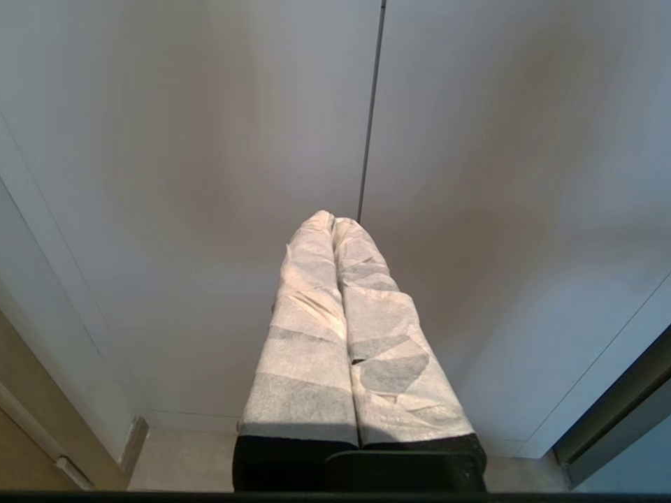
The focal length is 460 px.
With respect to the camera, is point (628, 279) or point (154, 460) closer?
point (628, 279)

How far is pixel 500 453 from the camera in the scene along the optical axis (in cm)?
113.1

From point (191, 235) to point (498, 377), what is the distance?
631mm

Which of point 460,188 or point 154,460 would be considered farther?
point 154,460

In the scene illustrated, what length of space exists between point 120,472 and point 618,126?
49.19 inches

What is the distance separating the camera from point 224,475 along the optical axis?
115.0 cm

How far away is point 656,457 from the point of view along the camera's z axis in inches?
34.63

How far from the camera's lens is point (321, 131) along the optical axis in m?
0.564

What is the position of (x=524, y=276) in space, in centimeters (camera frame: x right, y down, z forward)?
(27.8, 3.7, 71.0)

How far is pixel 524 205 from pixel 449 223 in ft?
0.315

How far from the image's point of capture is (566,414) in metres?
0.976

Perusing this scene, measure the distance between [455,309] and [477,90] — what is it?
372 mm

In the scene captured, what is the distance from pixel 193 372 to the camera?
0.989 meters

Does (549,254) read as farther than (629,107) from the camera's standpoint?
Yes

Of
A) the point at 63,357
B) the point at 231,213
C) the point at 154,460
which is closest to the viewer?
the point at 231,213

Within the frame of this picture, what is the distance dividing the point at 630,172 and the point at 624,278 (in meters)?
0.192

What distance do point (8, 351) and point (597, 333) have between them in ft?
3.198

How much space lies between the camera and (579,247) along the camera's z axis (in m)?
0.665

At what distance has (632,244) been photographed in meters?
0.655

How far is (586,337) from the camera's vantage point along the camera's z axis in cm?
80.1

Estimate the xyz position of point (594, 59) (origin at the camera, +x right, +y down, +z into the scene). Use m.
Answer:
(0.260, -0.195, 0.491)

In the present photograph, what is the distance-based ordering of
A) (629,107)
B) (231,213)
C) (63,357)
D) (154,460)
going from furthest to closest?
(154,460) → (63,357) → (231,213) → (629,107)

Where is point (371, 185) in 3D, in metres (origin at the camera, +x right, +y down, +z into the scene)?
(0.045, -0.088, 0.614)
